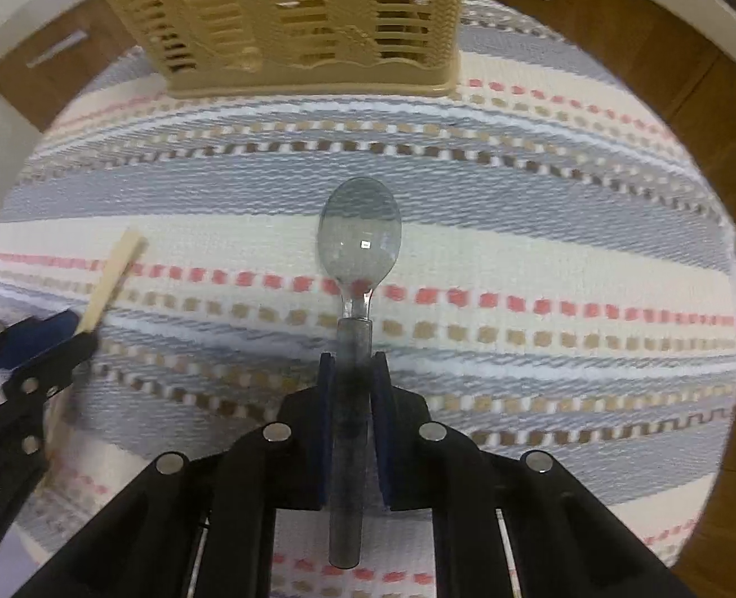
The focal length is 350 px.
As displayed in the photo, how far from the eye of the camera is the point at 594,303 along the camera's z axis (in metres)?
0.135

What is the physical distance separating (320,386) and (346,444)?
3.7cm

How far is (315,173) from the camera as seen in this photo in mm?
155

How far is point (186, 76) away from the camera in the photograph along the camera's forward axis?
157 millimetres

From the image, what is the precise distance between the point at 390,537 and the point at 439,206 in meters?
0.146

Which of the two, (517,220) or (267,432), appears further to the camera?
(517,220)

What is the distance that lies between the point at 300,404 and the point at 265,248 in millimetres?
80

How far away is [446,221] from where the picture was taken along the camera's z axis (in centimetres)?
14.6

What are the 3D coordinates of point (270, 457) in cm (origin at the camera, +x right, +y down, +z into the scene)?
(-2.2, 3.7, 7.3)

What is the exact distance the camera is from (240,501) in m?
0.057

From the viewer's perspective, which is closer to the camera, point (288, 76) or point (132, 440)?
point (132, 440)

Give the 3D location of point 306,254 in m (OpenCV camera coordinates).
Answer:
(-0.027, -0.019, 0.147)

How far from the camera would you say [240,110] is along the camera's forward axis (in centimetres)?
16.7

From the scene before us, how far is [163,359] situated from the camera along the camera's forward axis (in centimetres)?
14.1

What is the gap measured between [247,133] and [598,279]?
0.632ft

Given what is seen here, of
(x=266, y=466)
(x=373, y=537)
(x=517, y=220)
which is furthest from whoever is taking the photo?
(x=517, y=220)

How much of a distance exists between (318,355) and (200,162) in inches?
4.78

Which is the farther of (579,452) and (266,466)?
(579,452)

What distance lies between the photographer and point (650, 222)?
140mm

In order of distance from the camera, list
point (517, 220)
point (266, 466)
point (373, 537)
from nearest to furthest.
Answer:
point (266, 466), point (373, 537), point (517, 220)

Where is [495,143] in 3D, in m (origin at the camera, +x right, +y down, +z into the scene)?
(0.065, -0.077, 0.153)

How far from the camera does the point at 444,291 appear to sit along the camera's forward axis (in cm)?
14.0

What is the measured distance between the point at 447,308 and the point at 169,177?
160 millimetres
